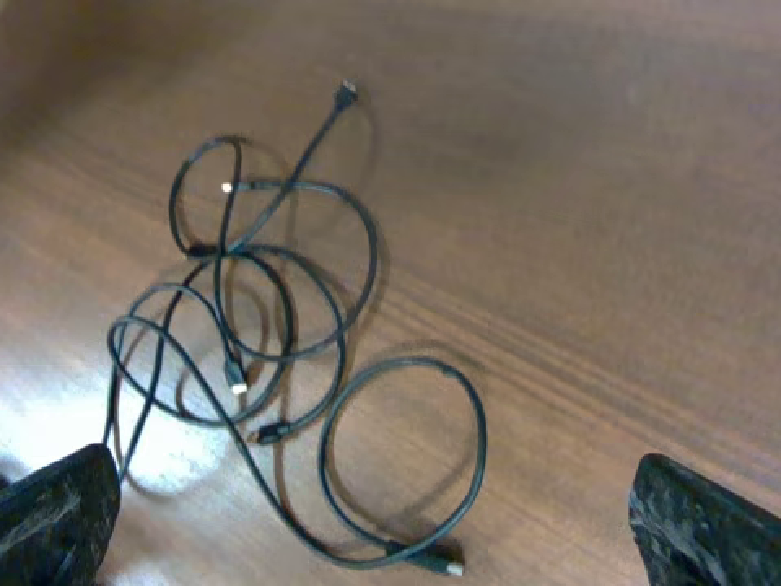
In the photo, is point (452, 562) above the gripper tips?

No

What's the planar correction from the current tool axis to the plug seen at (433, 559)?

Right 0.034 m, down 0.228 m

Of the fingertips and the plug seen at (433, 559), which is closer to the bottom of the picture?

The plug seen at (433, 559)

